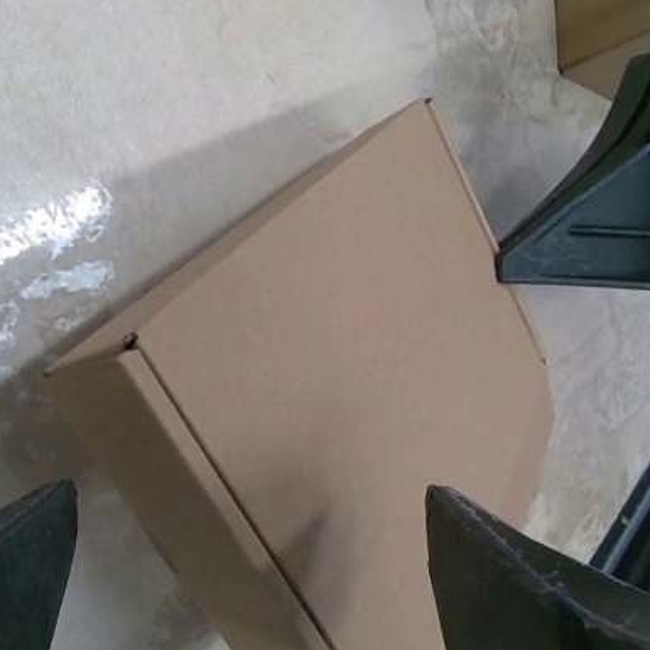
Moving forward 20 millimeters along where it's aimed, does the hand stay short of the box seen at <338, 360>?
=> yep
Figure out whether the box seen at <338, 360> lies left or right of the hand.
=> right
